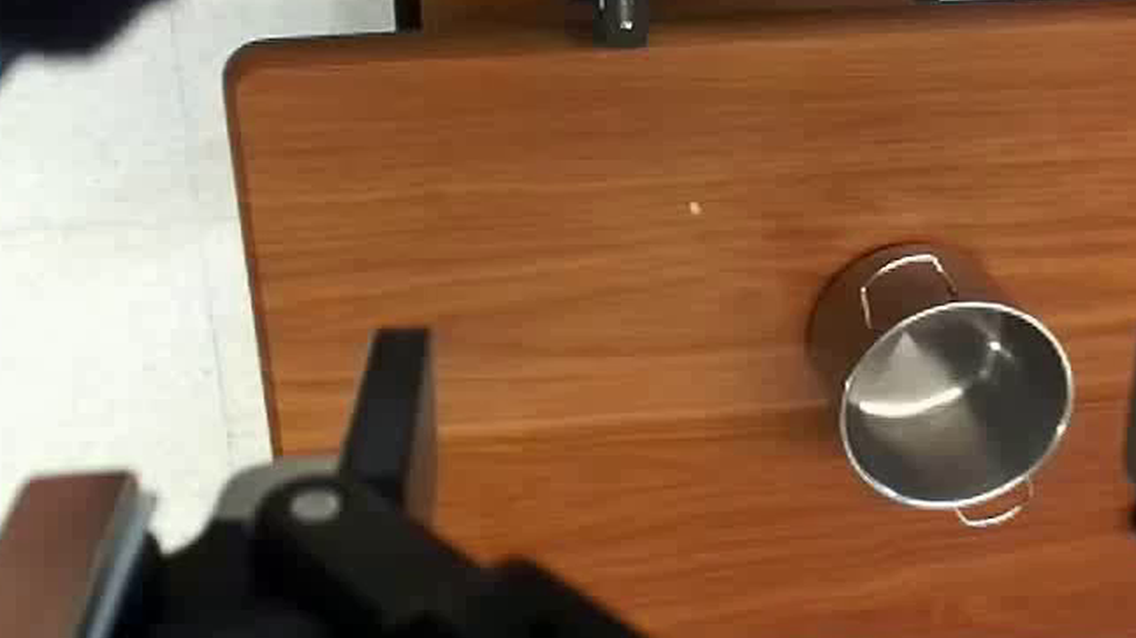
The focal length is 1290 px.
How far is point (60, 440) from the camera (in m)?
1.481
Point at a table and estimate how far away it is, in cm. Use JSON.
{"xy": [581, 166], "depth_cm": 54.6}
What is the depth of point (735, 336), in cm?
58.6
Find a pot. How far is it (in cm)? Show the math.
Pixel: (957, 412)
Edge pixels: (830, 281), (1031, 476)
Size in pixels = sqrt((1031 - 830)^2 + (476 - 281)^2) = 280 px
True size: about 11.7 cm
Distance = focal length * true size / size in pixels = 1290 * 11.7 / 280 = 53.9 cm
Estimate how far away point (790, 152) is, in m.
0.551
